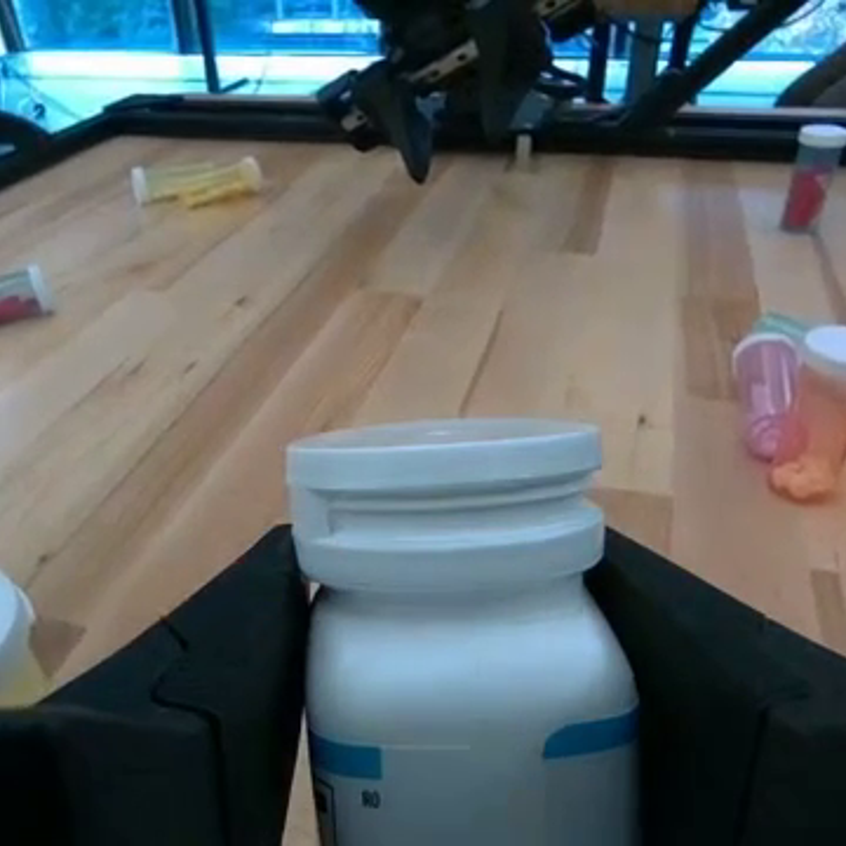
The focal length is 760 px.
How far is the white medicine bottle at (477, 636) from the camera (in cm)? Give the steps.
Real span ≈ 3.4 cm
Opposite edges: (308, 650), (610, 626)
Span in the image = sqrt((610 - 308)^2 + (650 - 626)^2) = 303 px
Depth = focal length * real span / span in the image = 760 * 3.4 / 303 = 8.5 cm
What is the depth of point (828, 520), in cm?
27.1
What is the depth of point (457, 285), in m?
0.443
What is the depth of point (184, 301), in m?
0.443
